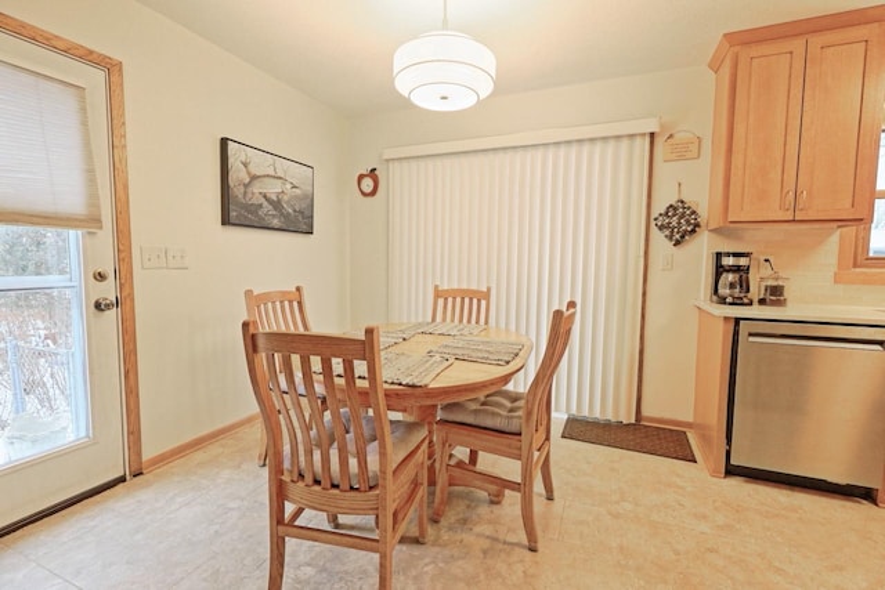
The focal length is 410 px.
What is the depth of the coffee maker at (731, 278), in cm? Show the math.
Edge pixels: (732, 251), (732, 304)
True size ≈ 31.2 cm
Size in pixels = 304 - 251 = 53 px
Distance from the camera = focal length · true size / size in pixels = 410 · 31.2 / 53 = 241.4 cm
